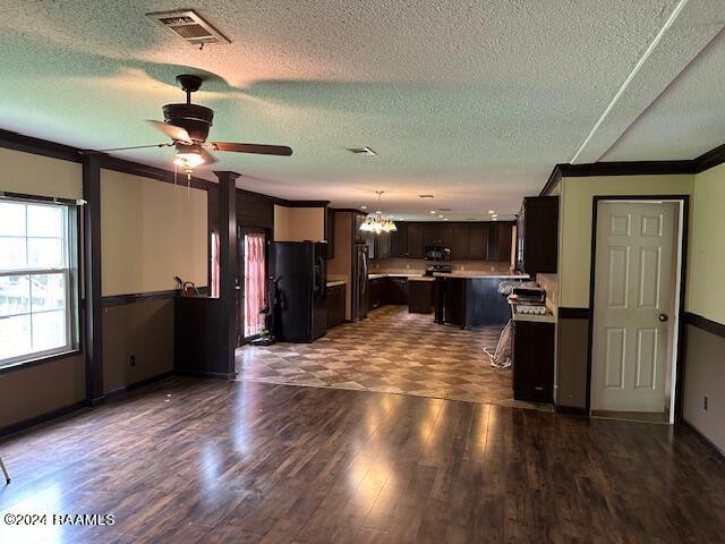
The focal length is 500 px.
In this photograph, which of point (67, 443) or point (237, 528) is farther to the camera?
point (67, 443)

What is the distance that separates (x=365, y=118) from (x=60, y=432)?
333cm

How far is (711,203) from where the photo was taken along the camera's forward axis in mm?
3945

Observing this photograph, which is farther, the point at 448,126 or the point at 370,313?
the point at 370,313

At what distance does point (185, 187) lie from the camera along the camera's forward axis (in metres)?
5.95

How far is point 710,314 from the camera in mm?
3873

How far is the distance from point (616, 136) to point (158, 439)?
394cm

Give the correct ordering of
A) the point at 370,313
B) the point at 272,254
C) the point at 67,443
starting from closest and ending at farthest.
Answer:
the point at 67,443, the point at 272,254, the point at 370,313

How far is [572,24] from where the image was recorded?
1813 mm

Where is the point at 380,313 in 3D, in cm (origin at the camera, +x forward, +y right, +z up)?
(1124, 39, -93)

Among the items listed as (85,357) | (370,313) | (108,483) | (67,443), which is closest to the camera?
(108,483)

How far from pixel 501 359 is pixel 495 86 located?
4.52m

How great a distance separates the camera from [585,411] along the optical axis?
4.57 m

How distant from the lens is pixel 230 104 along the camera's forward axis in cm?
289

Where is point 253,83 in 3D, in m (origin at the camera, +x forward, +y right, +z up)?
(2.51, -0.55, 0.94)

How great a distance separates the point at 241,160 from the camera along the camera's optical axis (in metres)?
4.76

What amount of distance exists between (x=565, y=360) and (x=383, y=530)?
8.93ft

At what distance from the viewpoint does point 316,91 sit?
2617 mm

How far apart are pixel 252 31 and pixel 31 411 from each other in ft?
12.0

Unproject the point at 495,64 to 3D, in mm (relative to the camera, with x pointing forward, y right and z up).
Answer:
(2197, 583, 910)

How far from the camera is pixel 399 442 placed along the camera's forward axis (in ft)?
12.5

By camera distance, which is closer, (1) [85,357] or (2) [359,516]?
(2) [359,516]

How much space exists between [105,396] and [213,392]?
98cm
